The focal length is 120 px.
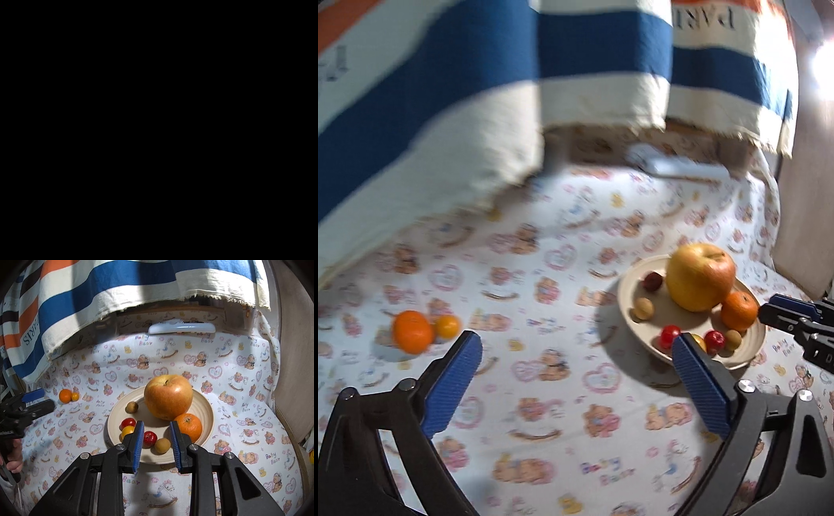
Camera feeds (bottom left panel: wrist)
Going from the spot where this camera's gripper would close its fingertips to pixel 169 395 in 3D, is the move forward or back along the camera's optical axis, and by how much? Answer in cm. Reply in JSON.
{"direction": "forward", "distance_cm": 5.0}

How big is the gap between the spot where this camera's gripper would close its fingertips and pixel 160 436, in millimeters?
81

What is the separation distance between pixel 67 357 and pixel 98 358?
12.4 centimetres

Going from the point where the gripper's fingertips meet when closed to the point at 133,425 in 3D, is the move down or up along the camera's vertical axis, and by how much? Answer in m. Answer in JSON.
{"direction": "down", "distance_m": 0.022}

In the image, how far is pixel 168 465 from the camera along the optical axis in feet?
0.519

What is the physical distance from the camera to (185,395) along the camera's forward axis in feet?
0.604

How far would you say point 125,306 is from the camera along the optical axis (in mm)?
171

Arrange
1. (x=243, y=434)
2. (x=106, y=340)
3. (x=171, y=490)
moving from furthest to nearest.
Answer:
1. (x=106, y=340)
2. (x=243, y=434)
3. (x=171, y=490)

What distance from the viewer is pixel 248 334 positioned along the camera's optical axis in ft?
0.676

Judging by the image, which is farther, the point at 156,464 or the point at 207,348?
the point at 207,348

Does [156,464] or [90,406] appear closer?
[156,464]

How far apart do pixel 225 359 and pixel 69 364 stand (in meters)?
0.429

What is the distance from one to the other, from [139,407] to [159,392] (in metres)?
0.095

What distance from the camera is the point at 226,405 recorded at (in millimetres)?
266

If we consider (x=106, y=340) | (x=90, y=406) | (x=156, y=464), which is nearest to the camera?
(x=156, y=464)

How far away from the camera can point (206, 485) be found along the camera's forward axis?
43mm

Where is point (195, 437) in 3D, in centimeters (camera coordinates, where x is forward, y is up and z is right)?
(16.1, -6.6, 5.6)

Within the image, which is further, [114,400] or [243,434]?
[114,400]

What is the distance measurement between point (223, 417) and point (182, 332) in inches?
7.61

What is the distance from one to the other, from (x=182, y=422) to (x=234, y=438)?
11.9 centimetres

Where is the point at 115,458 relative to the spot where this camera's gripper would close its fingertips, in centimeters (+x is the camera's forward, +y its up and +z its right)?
(-6.6, -0.4, -2.6)

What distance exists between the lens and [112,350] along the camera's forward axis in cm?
25.8

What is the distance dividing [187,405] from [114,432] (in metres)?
0.137

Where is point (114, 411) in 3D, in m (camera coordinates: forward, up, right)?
(0.236, -0.040, -0.087)

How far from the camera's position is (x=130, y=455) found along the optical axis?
69 millimetres

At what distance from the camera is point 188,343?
234 mm

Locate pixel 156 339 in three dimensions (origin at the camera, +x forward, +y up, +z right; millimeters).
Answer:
(238, 112, -1)
